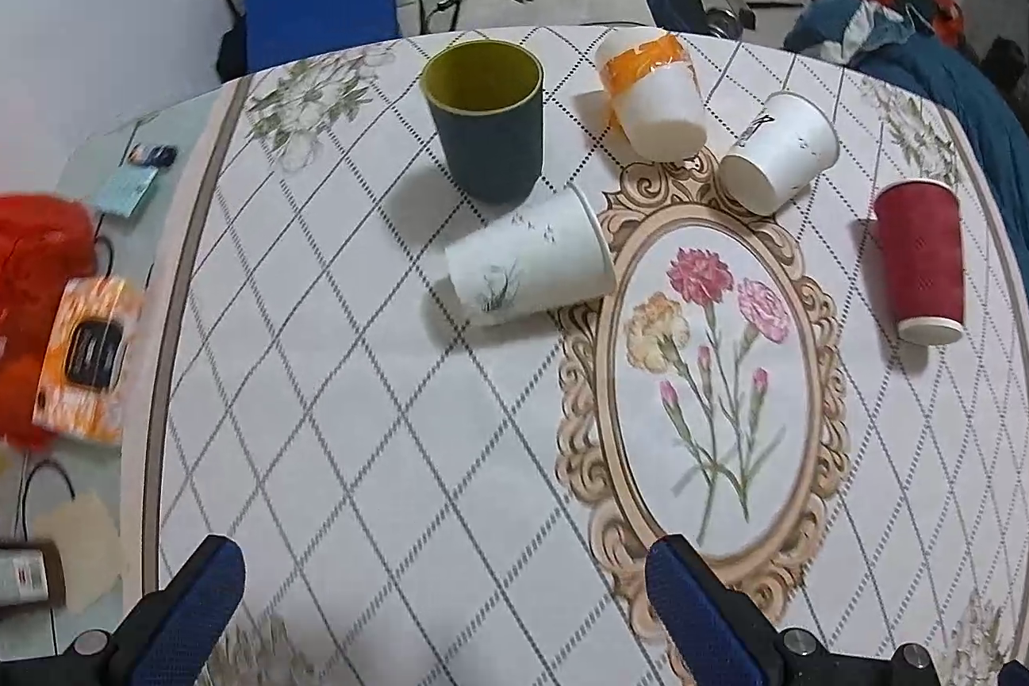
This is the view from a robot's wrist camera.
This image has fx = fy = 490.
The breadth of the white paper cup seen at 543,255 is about 59 mm.
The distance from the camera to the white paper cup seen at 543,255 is 253 mm.
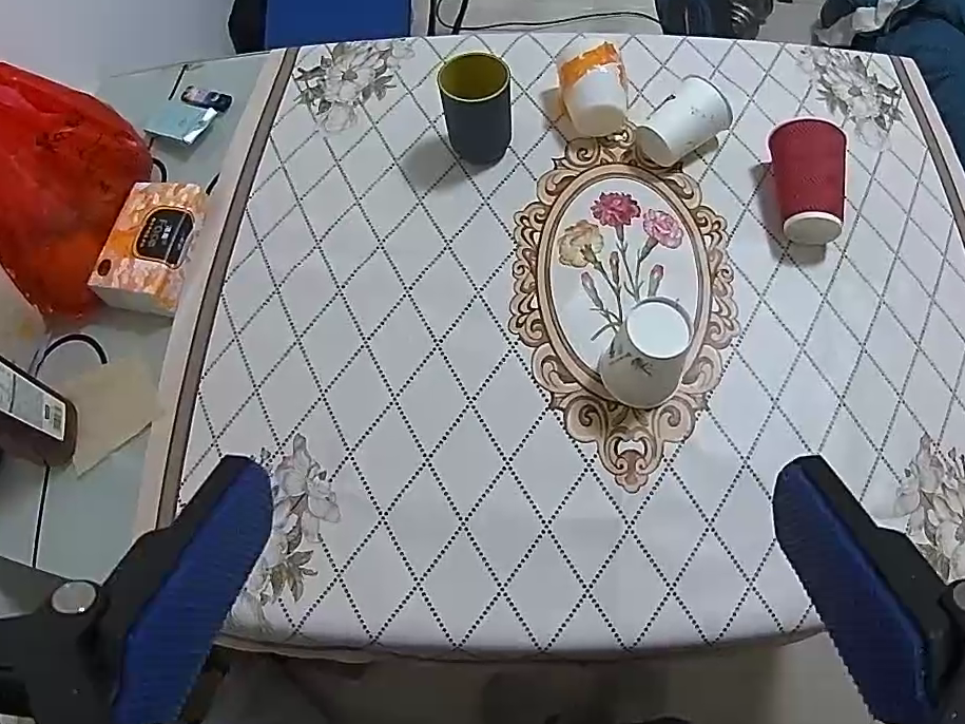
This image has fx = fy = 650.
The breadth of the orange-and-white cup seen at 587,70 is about 71 mm.
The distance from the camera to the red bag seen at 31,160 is 529 mm.
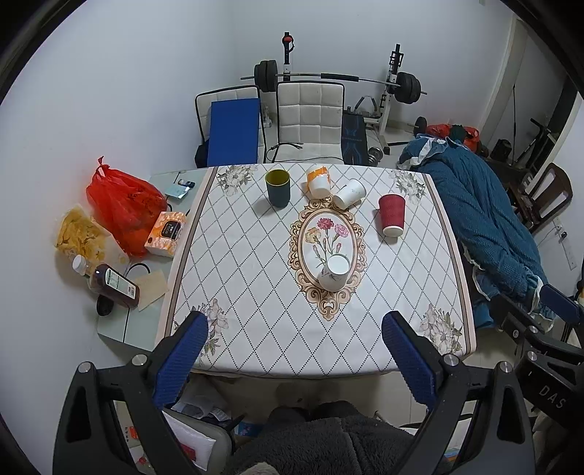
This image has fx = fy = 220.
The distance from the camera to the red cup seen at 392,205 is 599 mm.
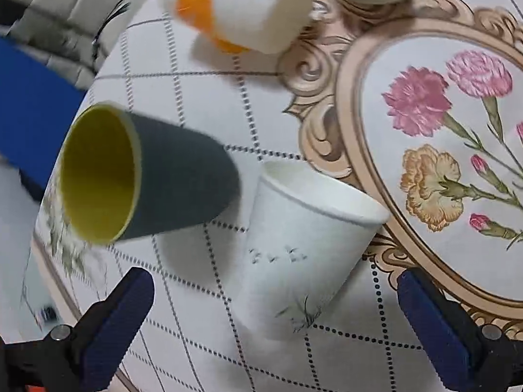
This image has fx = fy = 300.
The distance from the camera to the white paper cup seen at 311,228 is 126 mm.
